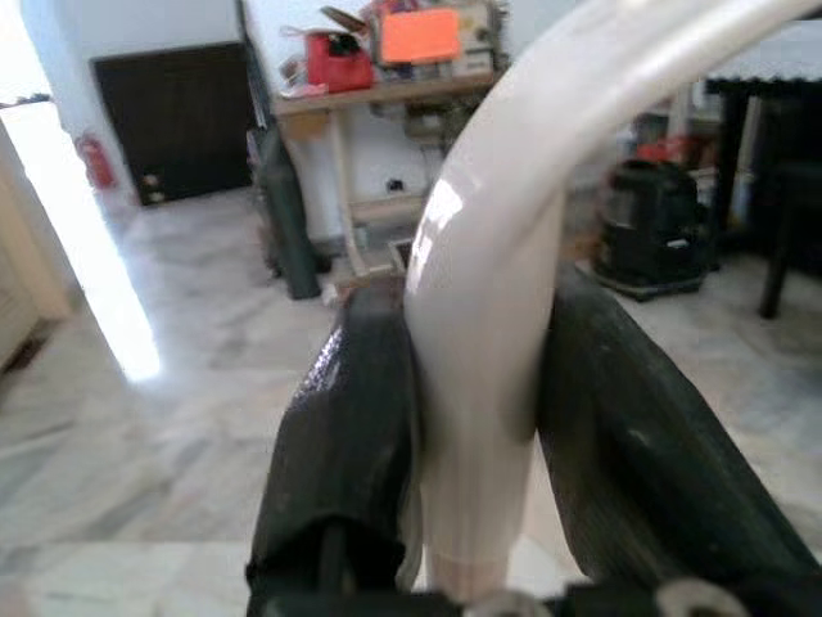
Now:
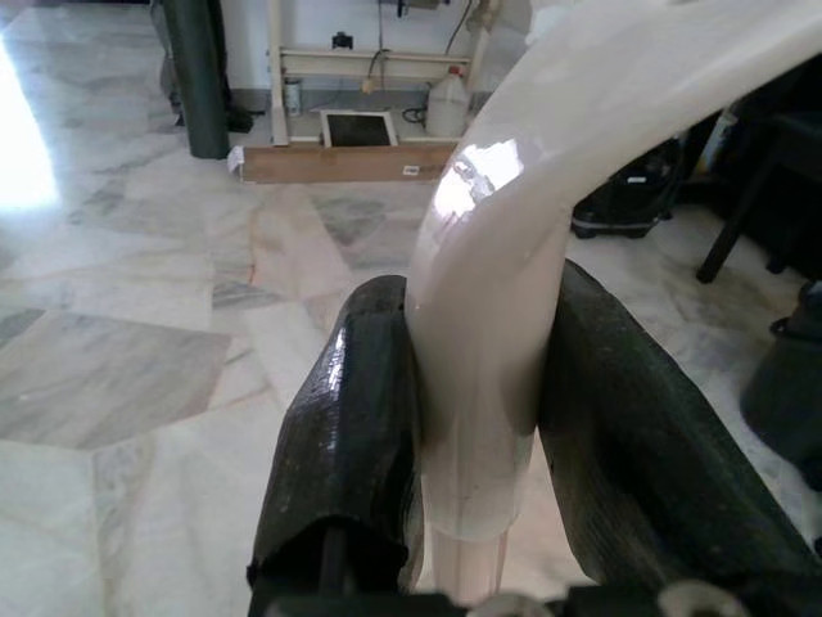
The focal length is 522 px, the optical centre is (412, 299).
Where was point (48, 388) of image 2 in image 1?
[230, 499]
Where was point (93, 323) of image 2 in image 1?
[250, 443]
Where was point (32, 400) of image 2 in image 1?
[220, 509]
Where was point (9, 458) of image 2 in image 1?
[215, 556]
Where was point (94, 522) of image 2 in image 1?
hidden
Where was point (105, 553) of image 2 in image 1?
out of view
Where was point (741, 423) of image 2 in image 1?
out of view
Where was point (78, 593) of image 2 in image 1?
out of view
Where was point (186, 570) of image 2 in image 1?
out of view
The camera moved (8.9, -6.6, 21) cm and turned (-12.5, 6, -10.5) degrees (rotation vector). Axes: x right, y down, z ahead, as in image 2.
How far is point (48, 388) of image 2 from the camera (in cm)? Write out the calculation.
Same point in image 1: (230, 499)
Lens distortion: small
Corrected for the turn = (230, 499) rotated by (12.5, -6, 10.5) degrees = (154, 343)
Shift in x = 154 - 48 = 106 px
Pixels from centre = 154 - 412 = -258 px
Depth = (focal length * move right - pixels from centre * move ahead) / shift = (522 * 8.9 - (-258) * 21) / 106 = (4645.8 - (-5418)) / 106 = 10063.8 / 106 = 94.9 cm
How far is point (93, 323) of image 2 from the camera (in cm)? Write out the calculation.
Same point in image 1: (250, 443)
Lens distortion: small
Corrected for the turn = (250, 443) rotated by (12.5, -6, 10.5) degrees = (180, 293)
Shift in x = 180 - 93 = 87 px
Pixels from centre = 180 - 412 = -232 px
Depth = (focal length * move right - pixels from centre * move ahead) / shift = (522 * 8.9 - (-232) * 21) / 87 = (4645.8 - (-4872)) / 87 = 9517.8 / 87 = 109.4 cm
